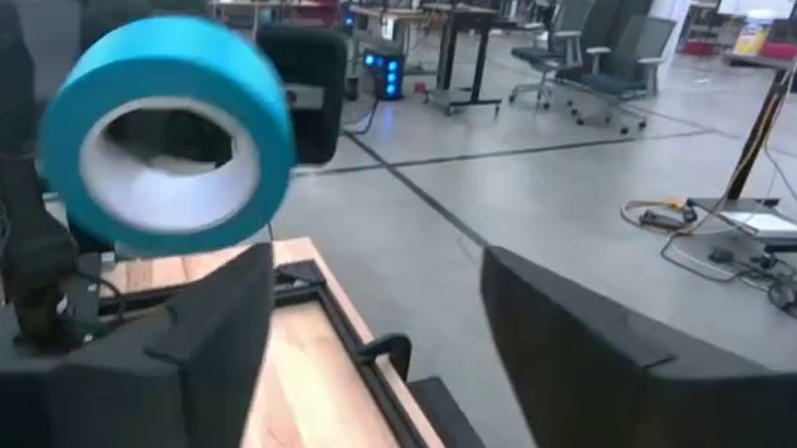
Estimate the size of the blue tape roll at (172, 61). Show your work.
Physical span ≈ 6.0 cm
Edges: (44, 158), (288, 115)
Apparent span = √((288 - 44)² + (158 - 115)²) = 248 px
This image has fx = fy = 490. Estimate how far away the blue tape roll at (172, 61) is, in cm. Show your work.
Distance = focal length × physical span / apparent span = 490 × 6.0 / 248 = 11.9 cm
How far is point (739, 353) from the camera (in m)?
1.938
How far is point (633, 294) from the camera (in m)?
2.271
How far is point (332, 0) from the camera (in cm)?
577.2
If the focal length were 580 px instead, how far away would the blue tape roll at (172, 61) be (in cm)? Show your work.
Distance = focal length × physical span / apparent span = 580 × 6.0 / 248 = 14.0 cm
